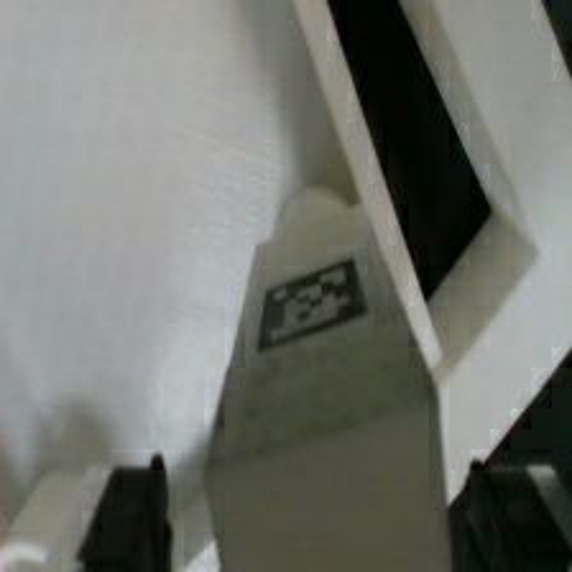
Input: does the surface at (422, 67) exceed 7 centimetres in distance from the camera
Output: yes
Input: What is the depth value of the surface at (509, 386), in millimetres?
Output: 118 millimetres
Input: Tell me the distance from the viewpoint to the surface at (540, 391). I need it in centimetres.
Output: 14.8 centimetres
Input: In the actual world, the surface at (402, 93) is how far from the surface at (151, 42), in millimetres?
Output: 80 millimetres
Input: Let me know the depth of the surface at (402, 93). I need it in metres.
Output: 0.130 metres
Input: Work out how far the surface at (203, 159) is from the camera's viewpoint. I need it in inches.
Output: 5.3 inches
